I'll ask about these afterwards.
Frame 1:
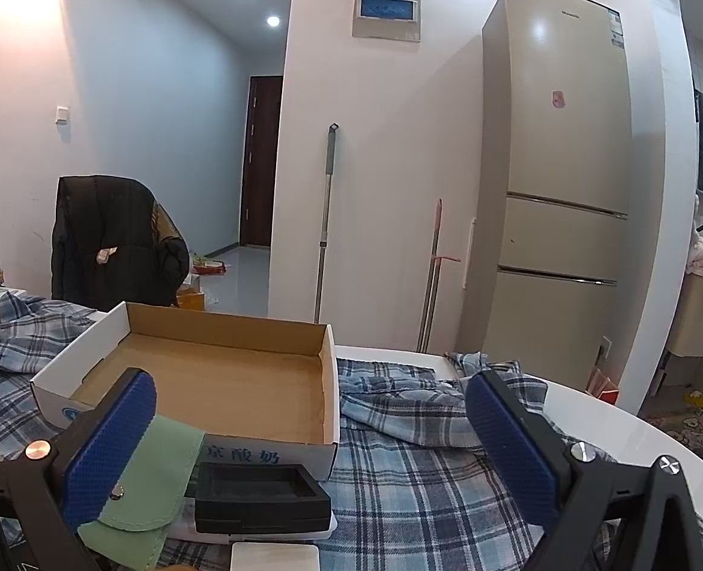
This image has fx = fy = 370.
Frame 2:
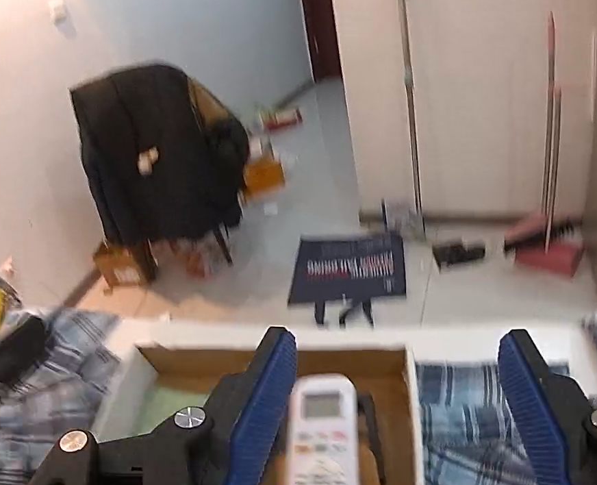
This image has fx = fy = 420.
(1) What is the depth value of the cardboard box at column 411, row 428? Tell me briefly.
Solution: Looks like 0.25 meters.
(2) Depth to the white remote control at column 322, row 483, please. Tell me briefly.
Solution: Looks like 0.21 meters.
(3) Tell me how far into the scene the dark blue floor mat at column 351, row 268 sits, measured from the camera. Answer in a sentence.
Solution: Its depth is about 1.61 meters.
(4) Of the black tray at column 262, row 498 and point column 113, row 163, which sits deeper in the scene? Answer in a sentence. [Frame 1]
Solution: I'd go with point column 113, row 163.
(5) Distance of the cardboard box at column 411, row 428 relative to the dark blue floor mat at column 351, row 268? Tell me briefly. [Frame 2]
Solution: About 1.37 meters, straight-line.
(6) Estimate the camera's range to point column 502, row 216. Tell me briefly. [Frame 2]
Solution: Around 1.55 meters.
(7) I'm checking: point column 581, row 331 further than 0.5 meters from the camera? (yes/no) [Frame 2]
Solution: no
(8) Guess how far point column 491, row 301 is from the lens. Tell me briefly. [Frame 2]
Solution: Looks like 1.29 meters.
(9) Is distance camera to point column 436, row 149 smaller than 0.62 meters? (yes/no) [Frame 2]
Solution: no
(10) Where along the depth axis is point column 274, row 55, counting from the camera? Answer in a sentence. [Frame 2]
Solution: Point column 274, row 55 sits about 3.49 meters away.
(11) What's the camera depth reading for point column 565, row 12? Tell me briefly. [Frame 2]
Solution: Estimated at 1.03 meters.
